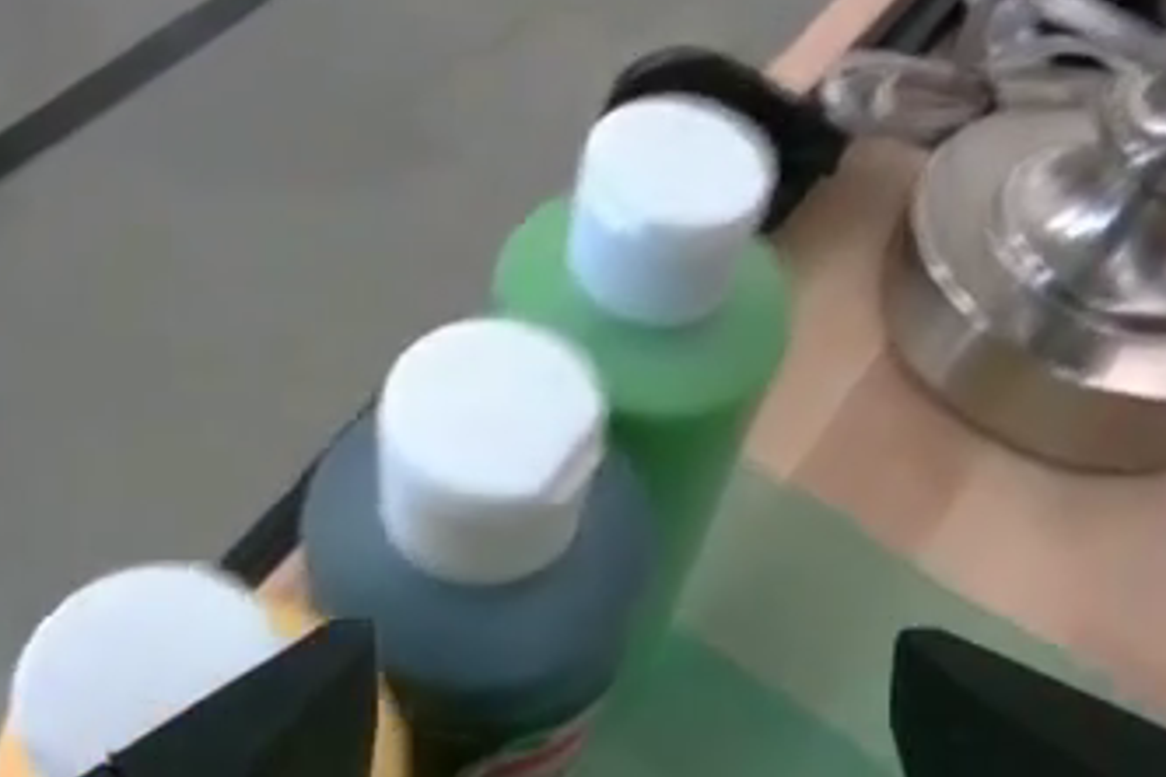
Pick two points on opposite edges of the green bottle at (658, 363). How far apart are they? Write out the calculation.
Actual size: about 4.4 cm
Opposite edges: (496, 295), (754, 404)
Size in pixels = sqrt((754 - 496)^2 + (404 - 295)^2) = 280 px
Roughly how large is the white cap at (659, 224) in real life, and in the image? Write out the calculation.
Actual size: about 3.3 cm
Opposite edges: (629, 315), (701, 99)
Size in pixels = sqrt((701 - 629)^2 + (315 - 99)^2) = 228 px
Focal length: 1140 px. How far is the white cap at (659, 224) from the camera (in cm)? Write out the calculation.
Distance = focal length * actual size / size in pixels = 1140 * 3.3 / 228 = 16.5 cm
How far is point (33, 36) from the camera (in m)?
1.716
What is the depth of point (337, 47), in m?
1.757
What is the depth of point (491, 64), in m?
1.763
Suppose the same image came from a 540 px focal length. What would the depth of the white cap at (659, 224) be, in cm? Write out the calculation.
Distance = focal length * actual size / size in pixels = 540 * 3.3 / 228 = 7.8 cm
